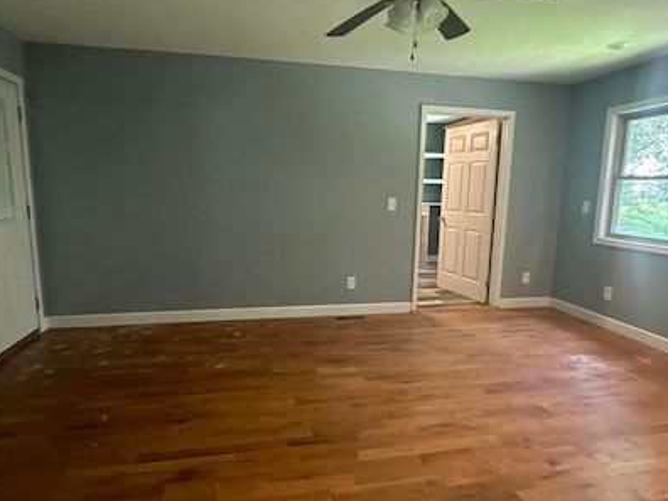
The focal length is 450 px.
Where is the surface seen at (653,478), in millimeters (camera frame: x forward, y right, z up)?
(2006, 1461, -1043)

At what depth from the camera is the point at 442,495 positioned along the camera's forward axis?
1.89m

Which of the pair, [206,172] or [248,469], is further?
[206,172]

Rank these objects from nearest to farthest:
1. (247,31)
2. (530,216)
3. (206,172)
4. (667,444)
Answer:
(667,444), (247,31), (206,172), (530,216)

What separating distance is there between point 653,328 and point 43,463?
449cm

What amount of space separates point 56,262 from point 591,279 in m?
5.11

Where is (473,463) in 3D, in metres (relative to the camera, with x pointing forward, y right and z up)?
(2.11, 0.67, -1.02)

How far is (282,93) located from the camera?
421 centimetres

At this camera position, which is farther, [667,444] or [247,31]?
[247,31]

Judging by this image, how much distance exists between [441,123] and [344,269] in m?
3.63

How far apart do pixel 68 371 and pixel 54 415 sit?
0.65 metres

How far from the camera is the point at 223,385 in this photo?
294 centimetres

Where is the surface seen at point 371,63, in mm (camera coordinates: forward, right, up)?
(4187, 352, 1725)

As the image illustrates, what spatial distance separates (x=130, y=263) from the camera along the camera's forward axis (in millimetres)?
4128

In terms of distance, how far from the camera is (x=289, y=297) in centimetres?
449

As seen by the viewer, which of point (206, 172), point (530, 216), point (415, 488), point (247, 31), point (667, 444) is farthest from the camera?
point (530, 216)

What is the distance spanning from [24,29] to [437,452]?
406cm

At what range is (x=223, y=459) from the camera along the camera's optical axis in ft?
6.99

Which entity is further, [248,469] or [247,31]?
[247,31]

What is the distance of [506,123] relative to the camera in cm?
478

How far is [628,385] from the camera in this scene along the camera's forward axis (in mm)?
2995

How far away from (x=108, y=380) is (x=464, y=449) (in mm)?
2293

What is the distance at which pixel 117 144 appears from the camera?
157 inches
